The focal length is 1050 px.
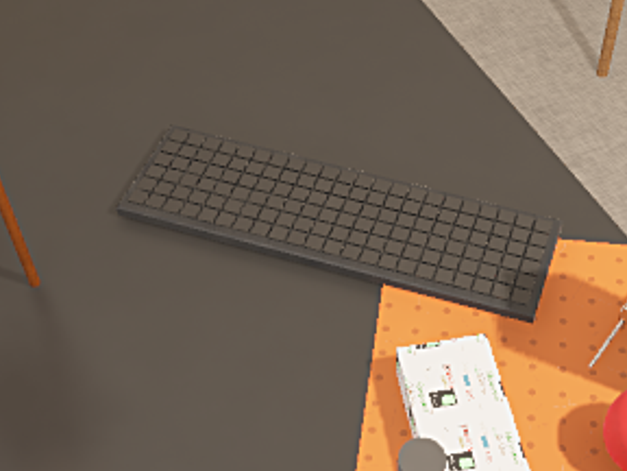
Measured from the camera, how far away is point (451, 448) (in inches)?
33.90

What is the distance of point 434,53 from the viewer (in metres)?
1.255

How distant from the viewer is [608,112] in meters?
2.410

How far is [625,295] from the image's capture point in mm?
1001

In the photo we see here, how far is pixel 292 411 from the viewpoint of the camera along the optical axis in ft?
3.065

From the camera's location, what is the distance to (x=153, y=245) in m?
1.072
